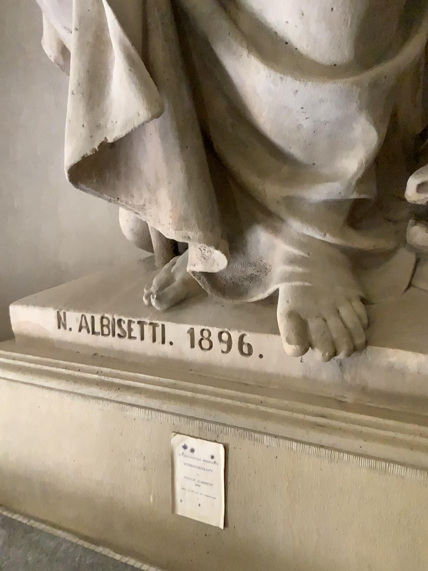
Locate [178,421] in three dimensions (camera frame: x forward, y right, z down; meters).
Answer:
(1.15, -0.09, 0.33)

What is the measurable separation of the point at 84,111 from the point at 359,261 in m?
0.72

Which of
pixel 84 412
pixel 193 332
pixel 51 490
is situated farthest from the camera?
pixel 51 490

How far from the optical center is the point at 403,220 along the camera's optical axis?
1189 millimetres

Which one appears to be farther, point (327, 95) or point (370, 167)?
point (370, 167)

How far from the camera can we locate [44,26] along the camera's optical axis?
1260 mm

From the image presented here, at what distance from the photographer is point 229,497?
1110 millimetres

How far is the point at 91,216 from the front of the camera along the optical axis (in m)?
2.29

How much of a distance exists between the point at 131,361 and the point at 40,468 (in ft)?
1.46

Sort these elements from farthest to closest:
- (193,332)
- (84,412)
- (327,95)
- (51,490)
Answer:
(51,490) → (84,412) → (193,332) → (327,95)

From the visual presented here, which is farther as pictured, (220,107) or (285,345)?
(220,107)

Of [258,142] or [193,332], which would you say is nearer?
[258,142]

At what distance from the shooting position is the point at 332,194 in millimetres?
1051

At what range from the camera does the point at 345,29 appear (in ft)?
2.83

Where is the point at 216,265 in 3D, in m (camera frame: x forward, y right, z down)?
(1.12, 0.00, -0.04)

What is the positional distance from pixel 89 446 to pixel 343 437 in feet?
2.27

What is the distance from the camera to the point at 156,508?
1.21 meters

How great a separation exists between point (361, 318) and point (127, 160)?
0.64 meters

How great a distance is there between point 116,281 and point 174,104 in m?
0.64

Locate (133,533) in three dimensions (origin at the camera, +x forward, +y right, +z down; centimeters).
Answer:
(126, -21, 66)

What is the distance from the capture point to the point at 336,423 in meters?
0.99

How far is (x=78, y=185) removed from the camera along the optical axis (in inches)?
43.9

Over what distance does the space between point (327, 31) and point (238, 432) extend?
836 millimetres
